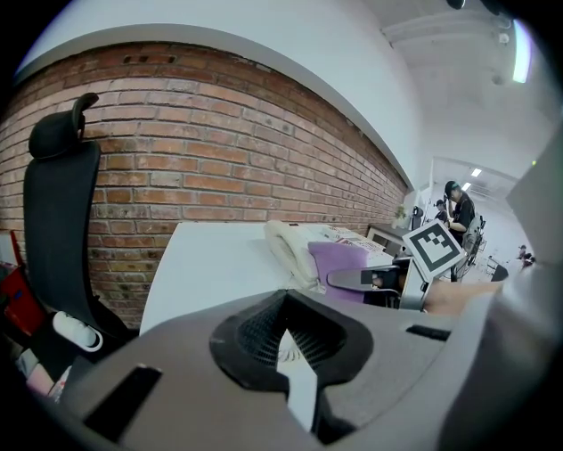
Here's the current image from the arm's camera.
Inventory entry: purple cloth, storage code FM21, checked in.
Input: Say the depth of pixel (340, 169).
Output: Pixel (340, 169) sits about 78.8 cm away.
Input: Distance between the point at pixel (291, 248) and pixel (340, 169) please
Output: I'd say 73.8 cm.
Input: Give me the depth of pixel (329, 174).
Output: I'd estimate 75.0 cm.
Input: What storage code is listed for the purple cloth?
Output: The storage code listed for the purple cloth is FM21.
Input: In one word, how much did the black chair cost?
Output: Unknown
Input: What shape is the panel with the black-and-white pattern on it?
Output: The patterned panel is square.
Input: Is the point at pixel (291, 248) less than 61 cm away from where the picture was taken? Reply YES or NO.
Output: YES.
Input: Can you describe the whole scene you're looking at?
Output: I see a white table in front of a brick wall, with a rolled cream-coloured cloth and a purple cloth on it. A black high-backed chair stands to the left, and another gripper with a black-and-white marker reaches in from the right. A person is visible in the background on the right, in a bright white room.
